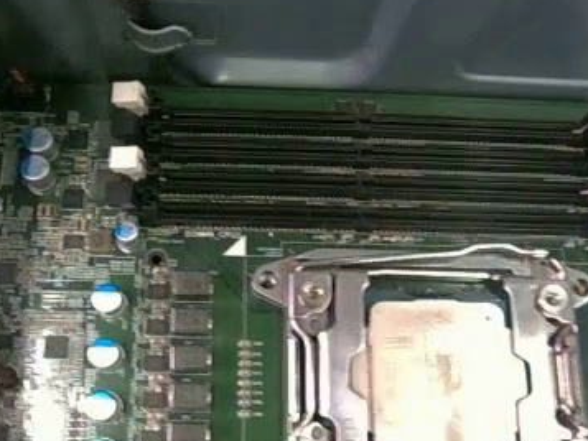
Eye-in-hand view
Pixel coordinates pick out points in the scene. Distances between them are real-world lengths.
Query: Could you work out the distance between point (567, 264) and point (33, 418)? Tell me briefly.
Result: I get 6.4 in.
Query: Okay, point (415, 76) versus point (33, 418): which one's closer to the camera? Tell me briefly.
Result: Pretty sure it's point (33, 418).
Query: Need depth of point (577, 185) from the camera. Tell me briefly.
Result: Depth: 8.1 in.
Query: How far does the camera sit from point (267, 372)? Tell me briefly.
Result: Roughly 7.1 in from the viewpoint.
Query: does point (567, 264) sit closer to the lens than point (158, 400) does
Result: no
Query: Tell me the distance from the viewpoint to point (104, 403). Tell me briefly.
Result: The camera is 6.4 in from point (104, 403).
